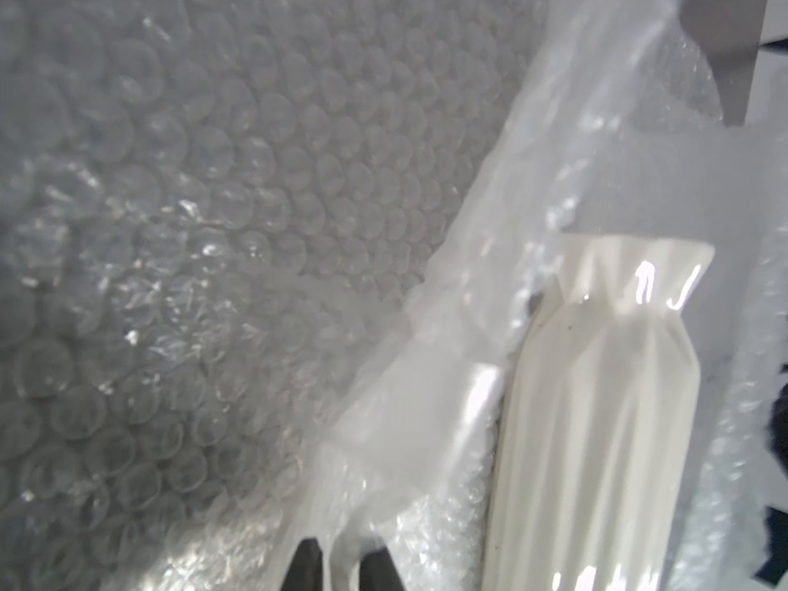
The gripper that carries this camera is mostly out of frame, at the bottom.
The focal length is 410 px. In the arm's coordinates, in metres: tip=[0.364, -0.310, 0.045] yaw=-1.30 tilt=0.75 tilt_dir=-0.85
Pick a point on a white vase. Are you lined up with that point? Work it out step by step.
White vase: at (592, 454)
Where the gripper would land if lowered straight down: (281, 516)
Offset right in the picture ≈ 0.082 m
Offset up in the picture ≈ 0.009 m
Picture right, in the arm's axes = (cos(yaw), sin(yaw)) = (cos(-1.30), sin(-1.30)) = (0.267, -0.964)
Picture up, in the arm's axes = (-sin(yaw), cos(yaw)) = (0.964, 0.267)
Move = offset right · picture right + offset up · picture up = 0.082 · (0.267, -0.964) + 0.009 · (0.964, 0.267) = (0.031, -0.077) m
New position = tip + move = (0.364, -0.310) + (0.031, -0.077) = (0.395, -0.387) m
Distance to move = √(0.031² + (-0.077)²) = 0.083 m
Lined up (within 0.02 m)? 0.083 ≥ 0.02, so no
